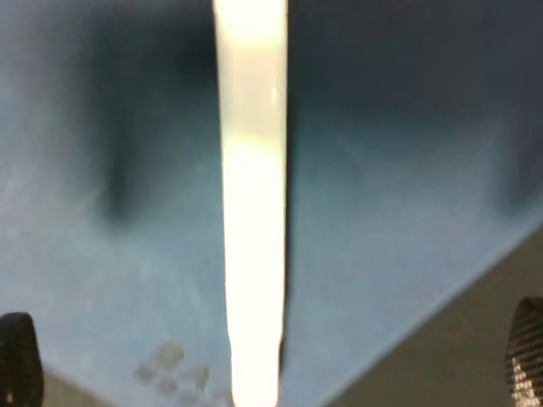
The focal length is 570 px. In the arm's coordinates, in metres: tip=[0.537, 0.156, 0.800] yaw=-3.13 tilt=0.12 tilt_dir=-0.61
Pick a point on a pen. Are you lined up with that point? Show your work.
Pen: at (253, 217)
Where the gripper would land: (272, 280)
Gap right in the picture ≈ -0.005 m
Gap up in the picture ≈ 0.019 m
Picture right, in the arm's axes = (cos(yaw), sin(yaw)) = (cos(-3.13), sin(-3.13)) = (-1.000, -0.012)
Picture up, in the arm's axes = (-sin(yaw), cos(yaw)) = (0.012, -1.000)
Move = gap right × picture right + gap up × picture up = -0.005 × (-1.000, -0.012) + 0.019 × (0.012, -1.000) = (0.005, -0.019) m
New position = tip + move = (0.537, 0.156) + (0.005, -0.019) = (0.542, 0.137) m
Length of the move = √(0.005² + (-0.019)²) = 0.01965 m
Lined up (within 0.02 m)? 0.01965 < 0.02, so yes
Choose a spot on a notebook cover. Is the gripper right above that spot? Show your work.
Notebook cover: at (86, 170)
Where the gripper would land: (272, 280)
Gap right in the picture ≈ -0.049 m
Gap up in the picture ≈ 0.031 m
Picture right, in the arm's axes = (cos(yaw), sin(yaw)) = (cos(-3.13), sin(-3.13)) = (-1.000, -0.012)
Picture up, in the arm's axes = (-sin(yaw), cos(yaw)) = (0.012, -1.000)
Move = gap right × picture right + gap up × picture up = -0.049 × (-1.000, -0.012) + 0.031 × (0.012, -1.000) = (0.049, -0.030) m
New position = tip + move = (0.537, 0.156) + (0.049, -0.030) = (0.586, 0.126) m
Length of the move = √(0.049² + (-0.030)²) = 0.057 m
Lined up (within 0.02 m)? 0.057 ≥ 0.02, so no
